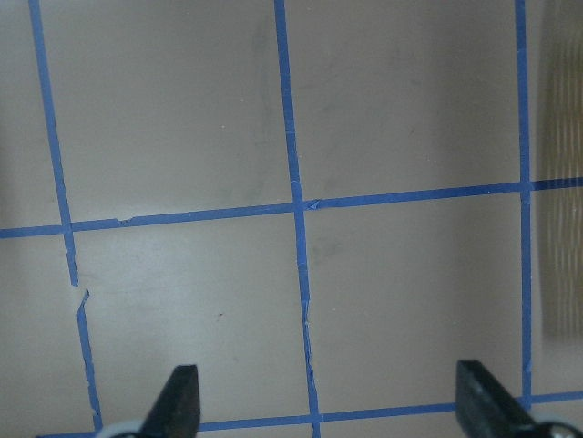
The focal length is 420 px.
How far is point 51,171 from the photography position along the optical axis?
43.5 cm

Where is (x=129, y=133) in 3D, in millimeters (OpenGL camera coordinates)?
(-166, 88, -430)

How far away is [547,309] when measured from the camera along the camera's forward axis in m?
0.457

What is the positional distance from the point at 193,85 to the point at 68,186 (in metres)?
0.167

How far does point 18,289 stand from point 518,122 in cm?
55.3

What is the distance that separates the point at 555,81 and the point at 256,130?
0.993ft

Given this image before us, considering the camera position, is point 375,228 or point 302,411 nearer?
point 375,228

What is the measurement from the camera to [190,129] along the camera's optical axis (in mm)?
429

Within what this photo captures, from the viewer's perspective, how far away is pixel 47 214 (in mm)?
442

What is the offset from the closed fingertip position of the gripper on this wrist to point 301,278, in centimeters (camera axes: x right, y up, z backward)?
(-0.2, -0.5, -29.2)

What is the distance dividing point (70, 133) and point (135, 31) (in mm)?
122

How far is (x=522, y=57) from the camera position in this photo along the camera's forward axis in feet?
1.367

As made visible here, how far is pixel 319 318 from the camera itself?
459 millimetres

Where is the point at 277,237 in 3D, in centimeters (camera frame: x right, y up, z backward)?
(-1.6, -1.8, -44.6)

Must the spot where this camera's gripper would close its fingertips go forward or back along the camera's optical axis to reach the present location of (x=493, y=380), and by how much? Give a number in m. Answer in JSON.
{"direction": "back", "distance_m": 0.033}

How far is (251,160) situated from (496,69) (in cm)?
26.0

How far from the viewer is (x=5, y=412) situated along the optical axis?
474mm

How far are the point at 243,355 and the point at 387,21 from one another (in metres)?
0.376

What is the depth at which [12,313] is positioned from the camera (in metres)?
0.458

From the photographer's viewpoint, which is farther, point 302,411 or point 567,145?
point 302,411

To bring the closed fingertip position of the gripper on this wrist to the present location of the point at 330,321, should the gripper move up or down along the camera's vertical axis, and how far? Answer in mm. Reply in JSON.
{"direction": "down", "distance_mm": 52}

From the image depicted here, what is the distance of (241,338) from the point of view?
463 millimetres

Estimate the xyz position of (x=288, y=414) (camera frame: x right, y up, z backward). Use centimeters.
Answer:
(-0.5, -21.9, -47.6)

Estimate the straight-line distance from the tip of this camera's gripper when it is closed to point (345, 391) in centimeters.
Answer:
34.2
